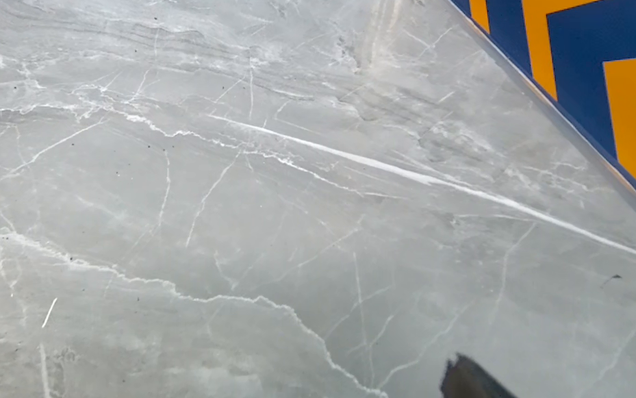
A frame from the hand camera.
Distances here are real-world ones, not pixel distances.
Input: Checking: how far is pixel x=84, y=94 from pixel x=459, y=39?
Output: 254 millimeters
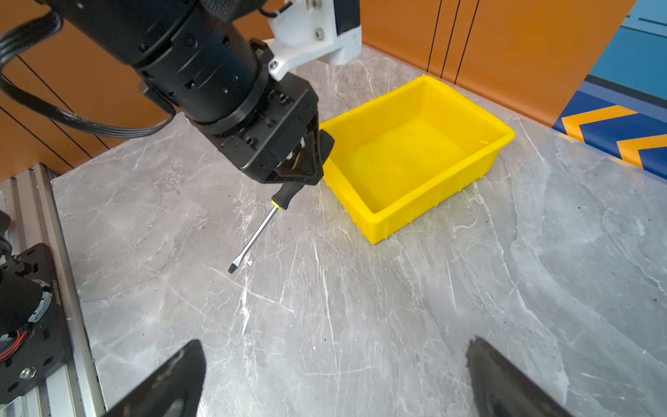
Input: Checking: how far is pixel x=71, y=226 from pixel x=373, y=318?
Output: 493 millimeters
